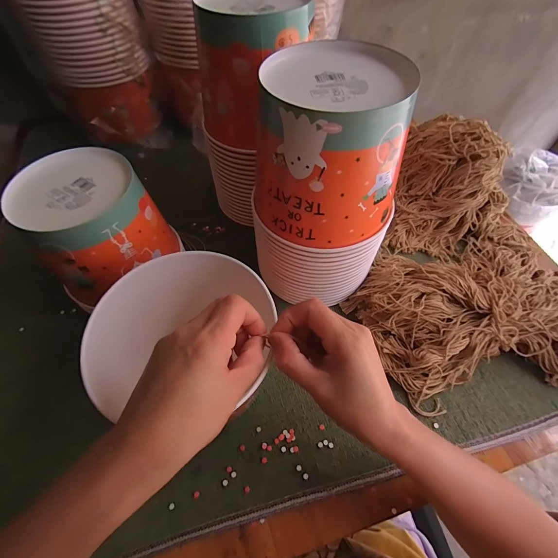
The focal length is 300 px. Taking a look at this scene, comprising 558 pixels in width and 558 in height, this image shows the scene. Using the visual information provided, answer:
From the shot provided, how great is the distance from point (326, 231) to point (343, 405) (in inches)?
6.28

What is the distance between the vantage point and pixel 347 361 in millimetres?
217

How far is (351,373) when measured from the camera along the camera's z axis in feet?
0.711

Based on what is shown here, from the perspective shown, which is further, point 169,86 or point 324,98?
point 169,86

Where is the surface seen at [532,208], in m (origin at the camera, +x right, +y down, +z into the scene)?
(0.854, -0.236, 1.013)

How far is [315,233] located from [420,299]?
0.588 feet

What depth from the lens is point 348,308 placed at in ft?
1.360

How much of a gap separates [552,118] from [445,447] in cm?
145.8

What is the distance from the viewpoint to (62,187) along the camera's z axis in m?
0.333

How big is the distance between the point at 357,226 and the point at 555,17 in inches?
43.88

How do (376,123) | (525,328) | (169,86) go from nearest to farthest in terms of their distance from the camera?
(376,123) → (525,328) → (169,86)

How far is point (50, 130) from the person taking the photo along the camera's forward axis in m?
0.655

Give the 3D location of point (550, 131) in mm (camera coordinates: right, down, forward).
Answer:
(1074, -583, 1191)

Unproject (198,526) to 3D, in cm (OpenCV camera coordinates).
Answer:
(-8.0, 24.5, 29.8)

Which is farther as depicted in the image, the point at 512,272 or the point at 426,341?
the point at 512,272

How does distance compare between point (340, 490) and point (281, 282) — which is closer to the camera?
point (340, 490)

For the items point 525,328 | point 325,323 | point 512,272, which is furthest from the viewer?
point 512,272

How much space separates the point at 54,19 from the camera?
423mm

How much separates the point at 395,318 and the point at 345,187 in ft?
0.647

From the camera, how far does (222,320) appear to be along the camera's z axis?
20.7 cm

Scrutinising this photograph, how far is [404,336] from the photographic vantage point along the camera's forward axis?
0.384 m

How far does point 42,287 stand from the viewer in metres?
0.476

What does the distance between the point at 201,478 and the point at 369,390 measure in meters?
0.219
